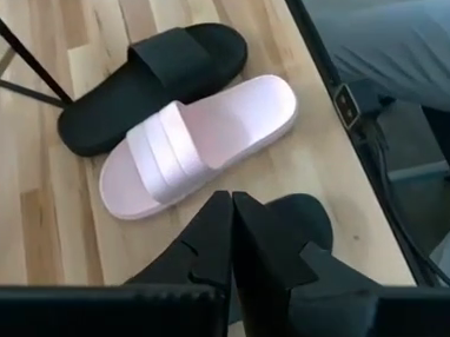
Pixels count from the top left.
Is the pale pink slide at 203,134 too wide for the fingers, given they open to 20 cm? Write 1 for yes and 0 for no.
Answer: 0
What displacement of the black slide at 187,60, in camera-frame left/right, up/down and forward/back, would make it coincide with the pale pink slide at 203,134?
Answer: Right 1.8 cm, down 8.7 cm, forward 0.4 cm.
